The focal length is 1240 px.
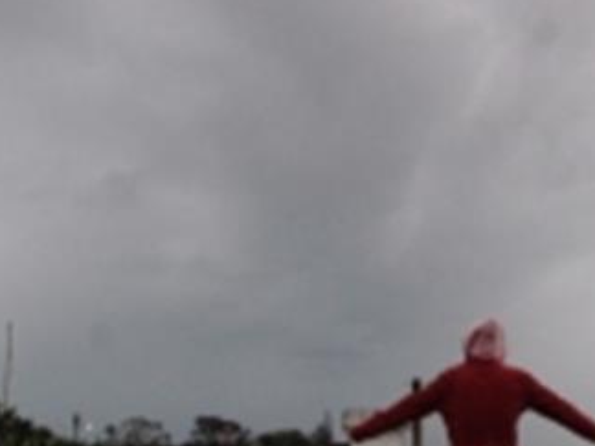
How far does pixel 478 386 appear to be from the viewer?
7077mm

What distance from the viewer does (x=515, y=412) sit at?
7.09 m

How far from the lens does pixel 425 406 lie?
23.9 ft

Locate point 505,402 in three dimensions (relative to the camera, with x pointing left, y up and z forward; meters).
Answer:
(-1.20, -1.04, 7.05)

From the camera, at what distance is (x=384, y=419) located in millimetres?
7351

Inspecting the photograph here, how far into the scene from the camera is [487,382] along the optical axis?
7.08 meters

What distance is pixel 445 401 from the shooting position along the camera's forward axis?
7.15 metres

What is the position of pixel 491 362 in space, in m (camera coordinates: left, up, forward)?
(-1.14, -0.82, 7.20)

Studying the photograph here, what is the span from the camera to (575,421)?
7.14 meters

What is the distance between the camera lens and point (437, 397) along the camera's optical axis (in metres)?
7.18

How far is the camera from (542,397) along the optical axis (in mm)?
7176
